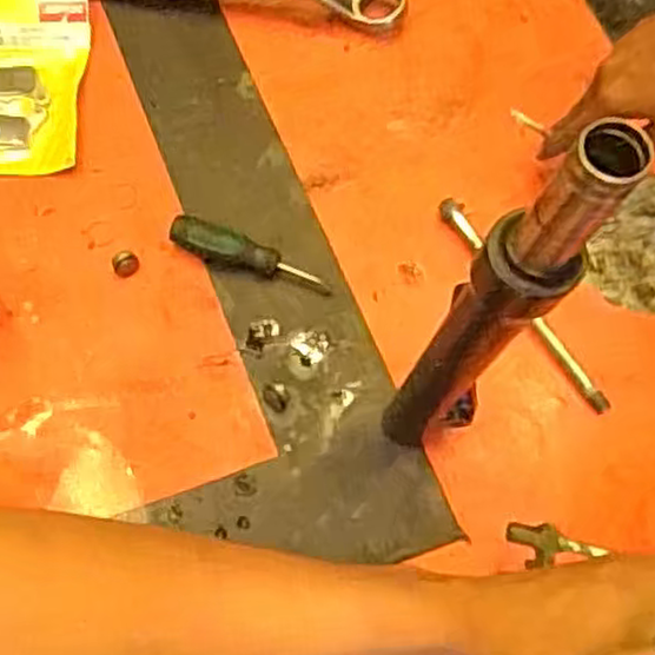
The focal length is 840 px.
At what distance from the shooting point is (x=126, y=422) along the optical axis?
0.63 meters

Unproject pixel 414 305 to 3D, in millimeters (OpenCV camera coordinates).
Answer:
(66, -17, 681)

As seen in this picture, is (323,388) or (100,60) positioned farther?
(100,60)

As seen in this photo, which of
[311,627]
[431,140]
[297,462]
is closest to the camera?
[311,627]

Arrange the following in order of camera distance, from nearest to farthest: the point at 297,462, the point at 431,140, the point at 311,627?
the point at 311,627 < the point at 297,462 < the point at 431,140

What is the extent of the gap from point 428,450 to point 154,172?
32.6 centimetres

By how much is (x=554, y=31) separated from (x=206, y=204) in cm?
34.0

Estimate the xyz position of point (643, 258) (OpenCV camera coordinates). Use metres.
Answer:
(0.257, -0.056, 0.730)

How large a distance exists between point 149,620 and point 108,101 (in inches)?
21.58

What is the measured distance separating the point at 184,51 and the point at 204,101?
0.05m

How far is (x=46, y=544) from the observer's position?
277mm

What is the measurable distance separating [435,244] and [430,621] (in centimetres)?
41.0

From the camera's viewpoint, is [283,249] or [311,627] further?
[283,249]

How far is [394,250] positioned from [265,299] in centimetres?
11.3

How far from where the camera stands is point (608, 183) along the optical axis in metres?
0.30

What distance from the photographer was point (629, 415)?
25.82 inches

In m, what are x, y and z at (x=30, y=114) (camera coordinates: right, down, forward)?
(-0.264, -0.187, 0.712)

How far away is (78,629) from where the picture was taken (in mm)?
275

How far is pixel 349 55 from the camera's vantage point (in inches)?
29.51

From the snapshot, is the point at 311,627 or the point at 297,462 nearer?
the point at 311,627

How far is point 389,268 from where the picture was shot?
688mm

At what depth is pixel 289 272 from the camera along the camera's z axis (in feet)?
2.21

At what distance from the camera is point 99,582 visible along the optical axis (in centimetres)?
28.1
